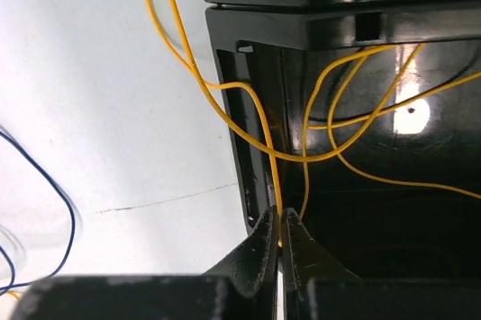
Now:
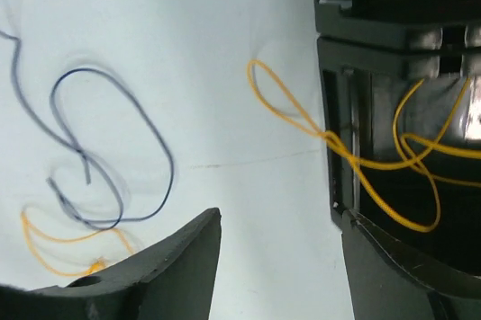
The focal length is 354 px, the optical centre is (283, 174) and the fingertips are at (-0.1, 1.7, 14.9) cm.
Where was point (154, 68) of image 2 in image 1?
[34, 99]
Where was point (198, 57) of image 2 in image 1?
[87, 80]
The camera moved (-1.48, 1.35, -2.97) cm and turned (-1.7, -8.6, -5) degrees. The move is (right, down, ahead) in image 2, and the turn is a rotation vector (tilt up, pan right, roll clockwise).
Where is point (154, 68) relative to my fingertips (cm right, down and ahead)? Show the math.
In image 1: (34, 99)
Lens distortion: small
With the camera's turn undone = (34, 99) rotated by (1.7, 8.6, 5) degrees = (112, 77)
Shift in x = 112 - 154 = -42 px
Pixels from centre = 112 - 283 = -171 px
Depth = (focal length * move right - pixels from centre * move ahead) / shift = (354 * (-1.48) - (-171) * (-2.97)) / (-42) = (-523.92 - 507.87) / (-42) = -1031.79 / (-42) = 24.6 cm
Right of the camera = (x - centre x) * depth / focal length = (154 - 283) * 24.6 / 354 = -9.0 cm
Down from the camera = (y - centre y) * depth / focal length = (68 - 174) * 24.6 / 354 = -7.4 cm
Offset = (right, down, depth) - fingertips = (-9.0, -7.4, 24.6) - (-0.1, 1.7, 14.9) = (-8.9, -9.1, 9.7) cm
Between the fingers? no
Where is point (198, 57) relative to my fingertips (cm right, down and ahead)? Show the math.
In image 1: (87, 80)
Lens distortion: small
With the camera's turn undone = (87, 80) rotated by (1.7, 8.6, 5) degrees = (159, 62)
Shift in x = 159 - 198 = -39 px
Pixels from centre = 159 - 283 = -124 px
Depth = (focal length * move right - pixels from centre * move ahead) / shift = (354 * (-1.48) - (-124) * (-2.97)) / (-39) = (-523.92 - 368.28) / (-39) = -892.2 / (-39) = 22.9 cm
Right of the camera = (x - centre x) * depth / focal length = (198 - 283) * 22.9 / 354 = -5.5 cm
Down from the camera = (y - centre y) * depth / focal length = (57 - 174) * 22.9 / 354 = -7.6 cm
Offset = (right, down, depth) - fingertips = (-5.5, -7.6, 22.9) - (-0.1, 1.7, 14.9) = (-5.4, -9.3, 8.0) cm
Between the fingers? no
